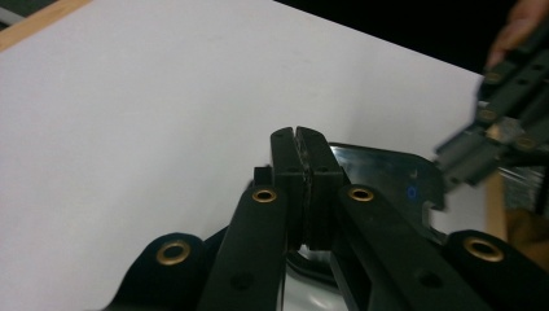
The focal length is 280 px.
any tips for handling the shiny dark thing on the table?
grip it gently by the edge so it doesn't get scratched
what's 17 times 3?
51
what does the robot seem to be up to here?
handling a dark, glossy object on a white table
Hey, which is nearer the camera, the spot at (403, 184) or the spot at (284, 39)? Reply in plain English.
Should be the spot at (403, 184).
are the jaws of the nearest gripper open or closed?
closed, or very nearly
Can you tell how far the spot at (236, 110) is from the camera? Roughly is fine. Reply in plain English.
11 in or so.
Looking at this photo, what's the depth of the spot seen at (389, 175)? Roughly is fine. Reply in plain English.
About 5 in from the camera.
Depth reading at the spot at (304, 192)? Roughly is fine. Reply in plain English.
About 3 in.
